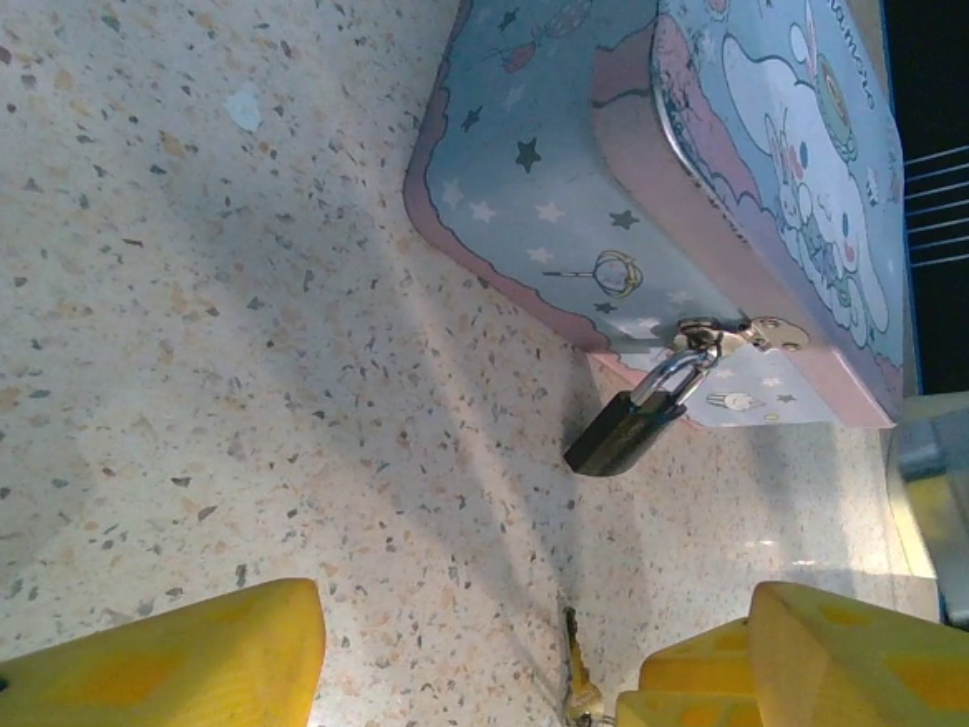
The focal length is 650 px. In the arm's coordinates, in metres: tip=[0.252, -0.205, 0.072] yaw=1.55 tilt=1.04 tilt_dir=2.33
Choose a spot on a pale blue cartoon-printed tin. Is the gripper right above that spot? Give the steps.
Pale blue cartoon-printed tin: pixel (525, 165)
Where the gripper would land: (302, 577)
Error right in the image ~ 0.021 m
Error up in the image ~ 0.085 m
Image right, in the arm's axes = (cos(yaw), sin(yaw)) = (cos(1.55), sin(1.55)) = (0.021, 1.000)
Image up, in the arm's axes = (-sin(yaw), cos(yaw)) = (-1.000, 0.021)
Move = error right * image right + error up * image up = 0.021 * (0.021, 1.000) + 0.085 * (-1.000, 0.021) = (-0.085, 0.023) m
Goal = tip + move = (0.252, -0.205) + (-0.085, 0.023) = (0.167, -0.182) m
Length of the move = sqrt((-0.085)**2 + 0.023**2) = 0.088 m
Lined up (within 0.02 m)? 0.088 >= 0.02, so no
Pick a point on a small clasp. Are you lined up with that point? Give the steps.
Small clasp: pixel (732, 334)
Where the gripper would land: (302, 577)
Error right in the image ~ 0.095 m
Error up in the image ~ 0.061 m
Image right, in the arm's axes = (cos(yaw), sin(yaw)) = (cos(1.55), sin(1.55)) = (0.021, 1.000)
Image up, in the arm's axes = (-sin(yaw), cos(yaw)) = (-1.000, 0.021)
Move = error right * image right + error up * image up = 0.095 * (0.021, 1.000) + 0.061 * (-1.000, 0.021) = (-0.059, 0.096) m
Goal = tip + move = (0.252, -0.205) + (-0.059, 0.096) = (0.193, -0.109) m
Length of the move = sqrt((-0.059)**2 + 0.096**2) = 0.113 m
Lined up (within 0.02 m)? 0.113 >= 0.02, so no
